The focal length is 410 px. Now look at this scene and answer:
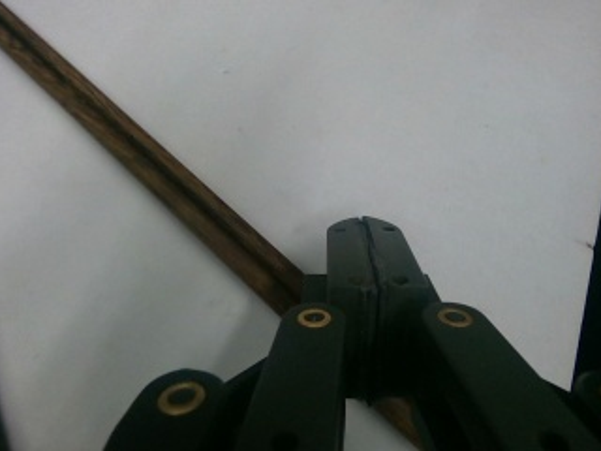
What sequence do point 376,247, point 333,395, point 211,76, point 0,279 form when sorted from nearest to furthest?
1. point 333,395
2. point 376,247
3. point 0,279
4. point 211,76

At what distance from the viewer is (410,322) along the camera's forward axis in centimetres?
7.1

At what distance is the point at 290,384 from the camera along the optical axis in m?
0.05

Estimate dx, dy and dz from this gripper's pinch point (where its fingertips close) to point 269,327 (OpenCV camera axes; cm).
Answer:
(-2.4, 2.1, 0.2)

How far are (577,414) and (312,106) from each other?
0.370 feet

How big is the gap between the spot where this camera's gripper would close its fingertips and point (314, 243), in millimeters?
16

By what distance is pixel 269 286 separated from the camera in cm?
11.8

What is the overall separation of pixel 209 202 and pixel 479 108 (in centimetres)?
9.9

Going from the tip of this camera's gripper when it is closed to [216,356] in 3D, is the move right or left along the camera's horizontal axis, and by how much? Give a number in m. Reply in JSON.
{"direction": "left", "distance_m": 0.038}

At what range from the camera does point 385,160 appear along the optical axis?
0.436ft

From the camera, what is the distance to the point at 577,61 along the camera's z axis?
0.15 meters

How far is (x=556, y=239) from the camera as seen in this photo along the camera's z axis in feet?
0.42

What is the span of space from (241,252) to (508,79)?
0.379 feet

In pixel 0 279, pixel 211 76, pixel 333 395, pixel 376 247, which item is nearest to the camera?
pixel 333 395

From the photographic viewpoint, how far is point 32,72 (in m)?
0.13

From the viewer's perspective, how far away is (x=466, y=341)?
0.06 meters

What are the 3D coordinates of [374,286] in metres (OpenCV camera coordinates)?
(0.014, 0.011, 0.073)

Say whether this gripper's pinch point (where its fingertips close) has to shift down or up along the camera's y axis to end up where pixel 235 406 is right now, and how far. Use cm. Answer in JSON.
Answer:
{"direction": "down", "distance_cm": 1.8}

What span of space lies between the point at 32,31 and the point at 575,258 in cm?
19.2

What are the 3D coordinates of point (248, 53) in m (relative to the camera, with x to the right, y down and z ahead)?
(-0.018, -0.059, 0.142)

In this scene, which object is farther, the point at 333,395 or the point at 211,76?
the point at 211,76

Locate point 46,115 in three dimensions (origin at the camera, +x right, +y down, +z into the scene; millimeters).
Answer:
(-78, -34, 129)

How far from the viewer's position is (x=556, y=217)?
5.15 inches

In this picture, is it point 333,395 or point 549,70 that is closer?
point 333,395

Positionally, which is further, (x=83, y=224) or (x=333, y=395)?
(x=83, y=224)

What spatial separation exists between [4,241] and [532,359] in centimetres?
15.5

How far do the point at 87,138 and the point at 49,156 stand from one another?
12 mm
